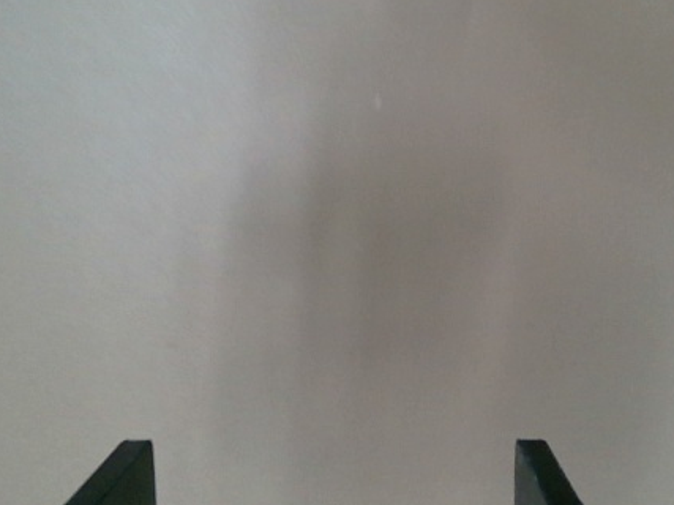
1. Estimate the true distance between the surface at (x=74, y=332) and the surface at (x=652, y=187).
0.327m
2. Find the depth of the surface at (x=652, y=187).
0.342m
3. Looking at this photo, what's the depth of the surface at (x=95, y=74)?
0.302m
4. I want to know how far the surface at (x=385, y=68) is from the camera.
0.315m
